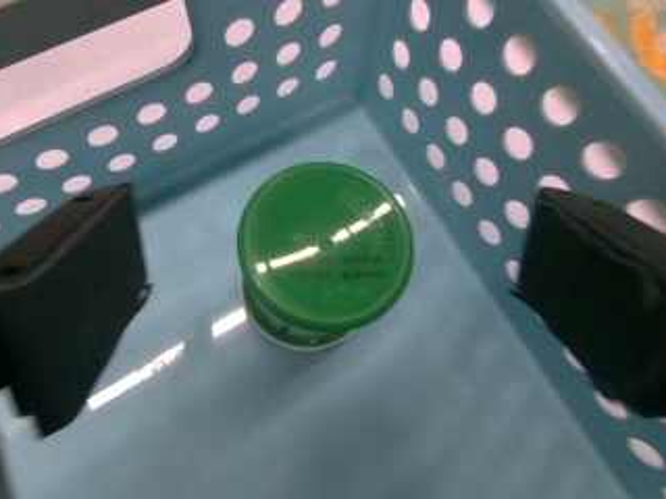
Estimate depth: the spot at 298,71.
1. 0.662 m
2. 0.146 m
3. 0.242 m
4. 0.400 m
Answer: 2
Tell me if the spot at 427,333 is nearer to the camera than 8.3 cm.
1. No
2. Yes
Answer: 1
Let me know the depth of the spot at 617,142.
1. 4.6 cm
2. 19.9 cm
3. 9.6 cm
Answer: 3
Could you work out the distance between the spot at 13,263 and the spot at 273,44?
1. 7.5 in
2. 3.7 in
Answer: 2
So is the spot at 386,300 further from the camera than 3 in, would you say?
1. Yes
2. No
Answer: 1
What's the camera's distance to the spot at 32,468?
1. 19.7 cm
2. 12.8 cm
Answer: 2
